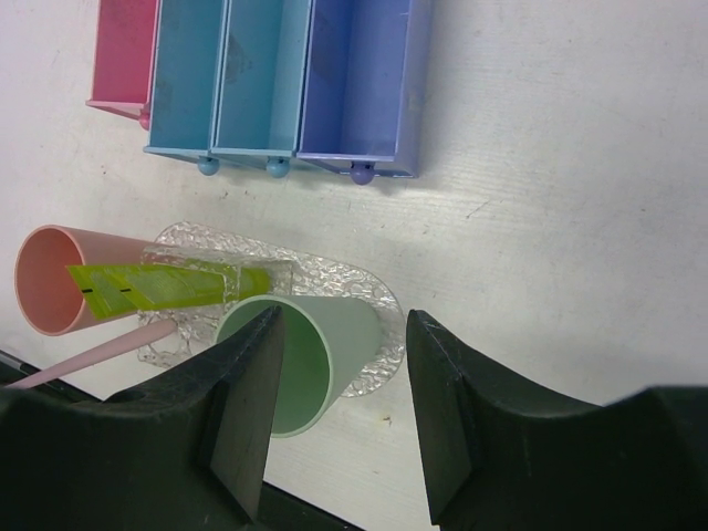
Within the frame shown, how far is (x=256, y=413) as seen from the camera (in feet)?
0.35

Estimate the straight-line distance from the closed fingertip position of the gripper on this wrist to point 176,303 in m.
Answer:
0.18

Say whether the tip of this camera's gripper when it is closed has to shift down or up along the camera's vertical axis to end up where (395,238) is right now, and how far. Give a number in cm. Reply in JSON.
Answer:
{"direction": "up", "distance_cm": 4.0}

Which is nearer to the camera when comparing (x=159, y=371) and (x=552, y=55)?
(x=552, y=55)

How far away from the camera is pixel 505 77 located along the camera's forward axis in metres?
0.33

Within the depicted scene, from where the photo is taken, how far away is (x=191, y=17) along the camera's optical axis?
392mm

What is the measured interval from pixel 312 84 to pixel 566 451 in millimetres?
317

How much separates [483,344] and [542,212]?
11.0cm

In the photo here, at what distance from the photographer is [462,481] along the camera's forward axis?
76mm

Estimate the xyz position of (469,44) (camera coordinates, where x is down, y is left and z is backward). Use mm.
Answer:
(-172, -92, -339)

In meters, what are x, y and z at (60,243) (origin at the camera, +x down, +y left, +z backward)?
(-0.017, 0.248, -0.367)

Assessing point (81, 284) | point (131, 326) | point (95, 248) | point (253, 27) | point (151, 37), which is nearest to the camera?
point (81, 284)

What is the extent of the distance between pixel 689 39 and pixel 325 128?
0.838 ft

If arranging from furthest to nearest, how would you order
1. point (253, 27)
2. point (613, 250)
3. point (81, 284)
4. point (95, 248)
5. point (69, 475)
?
point (253, 27)
point (95, 248)
point (613, 250)
point (81, 284)
point (69, 475)

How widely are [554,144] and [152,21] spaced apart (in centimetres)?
39.9

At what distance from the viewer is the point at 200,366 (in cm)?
9.1

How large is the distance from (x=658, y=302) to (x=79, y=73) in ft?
2.05

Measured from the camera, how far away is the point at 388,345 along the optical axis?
14.58 inches

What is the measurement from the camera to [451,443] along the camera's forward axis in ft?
0.28

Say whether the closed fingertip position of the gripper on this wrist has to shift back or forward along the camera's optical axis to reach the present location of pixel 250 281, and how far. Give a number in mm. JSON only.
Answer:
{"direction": "forward", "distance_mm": 203}

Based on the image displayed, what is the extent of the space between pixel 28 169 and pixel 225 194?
31.2 cm

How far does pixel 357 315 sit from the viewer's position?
0.33 m

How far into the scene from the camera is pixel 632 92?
0.980 feet

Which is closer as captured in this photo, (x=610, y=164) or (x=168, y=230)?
(x=610, y=164)

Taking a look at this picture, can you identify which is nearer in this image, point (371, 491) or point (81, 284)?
point (81, 284)

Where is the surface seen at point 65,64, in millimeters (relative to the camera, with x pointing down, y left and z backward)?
(-239, 342, -516)

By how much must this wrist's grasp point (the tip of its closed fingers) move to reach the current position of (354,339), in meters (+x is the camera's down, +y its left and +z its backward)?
(0.032, -0.005, -0.147)
